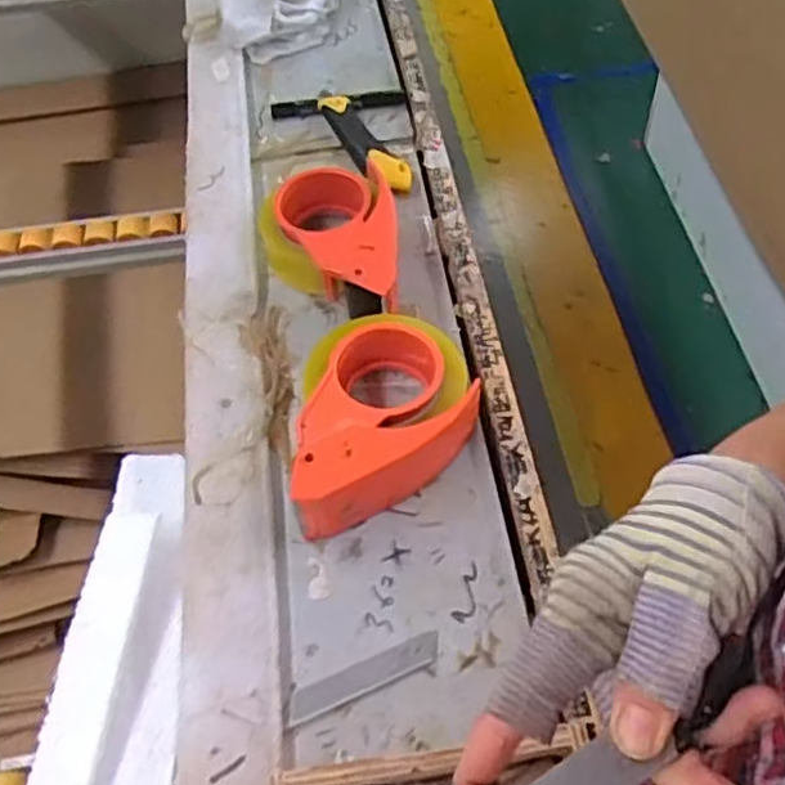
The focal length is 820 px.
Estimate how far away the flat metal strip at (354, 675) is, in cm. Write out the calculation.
Endpoints: (287, 713), (438, 646)
True span ≈ 10.0 cm
Apparent span = √((438 - 287)² + (713 - 646)²) = 165 px
Distance = focal length · true span / apparent span = 820 · 10.0 / 165 = 49.7 cm
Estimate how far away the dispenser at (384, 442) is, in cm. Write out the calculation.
Endpoints: (445, 354), (296, 513)
True span ≈ 15.2 cm
Apparent span = √((445 - 296)² + (513 - 354)²) = 218 px
Distance = focal length · true span / apparent span = 820 · 15.2 / 218 = 57.2 cm
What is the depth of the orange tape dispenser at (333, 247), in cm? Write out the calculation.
Endpoints: (328, 166), (328, 298)
True span ≈ 10.7 cm
Apparent span = 298 - 166 = 132 px
Distance = focal length · true span / apparent span = 820 · 10.7 / 132 = 66.5 cm
